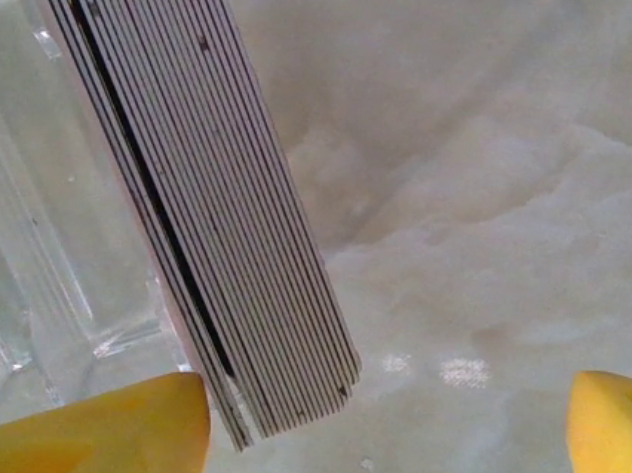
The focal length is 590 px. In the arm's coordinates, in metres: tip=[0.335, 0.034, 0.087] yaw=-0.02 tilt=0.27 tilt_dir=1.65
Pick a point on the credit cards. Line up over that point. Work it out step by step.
Credit cards: at (192, 162)
Spot straight below the gripper: (392, 253)
Error right in the image ≈ -0.029 m
Error up in the image ≈ 0.038 m
Image right, in the arm's axes = (cos(yaw), sin(yaw)) = (cos(-0.02), sin(-0.02)) = (1.000, -0.020)
Image up, in the arm's axes = (-sin(yaw), cos(yaw)) = (0.020, 1.000)
Move = error right × image right + error up × image up = -0.029 × (1.000, -0.020) + 0.038 × (0.020, 1.000) = (-0.028, 0.039) m
New position = tip + move = (0.335, 0.034) + (-0.028, 0.039) = (0.307, 0.073) m
Length of the move = √((-0.028)² + 0.039²) = 0.048 m
Already lined up (within 0.02 m)? 0.048 ≥ 0.02, so no
